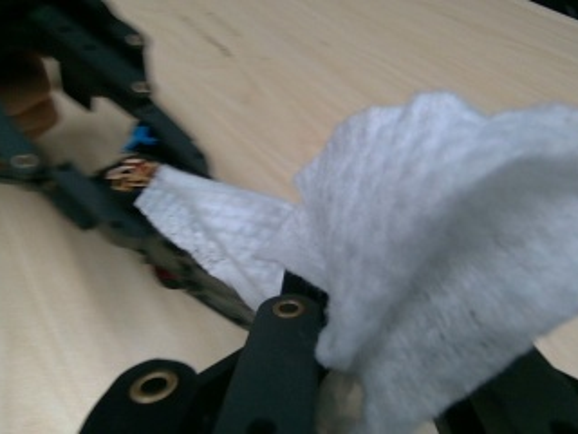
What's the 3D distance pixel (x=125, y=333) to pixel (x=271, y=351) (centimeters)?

About 13.4 centimeters.

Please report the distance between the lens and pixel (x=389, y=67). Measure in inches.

About 12.6 inches.

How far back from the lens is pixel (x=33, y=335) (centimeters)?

About 17.7 centimeters.

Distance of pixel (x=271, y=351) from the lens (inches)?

About 2.5 inches.

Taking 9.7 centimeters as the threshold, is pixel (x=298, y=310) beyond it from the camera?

No.

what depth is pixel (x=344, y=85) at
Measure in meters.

About 0.304 meters.

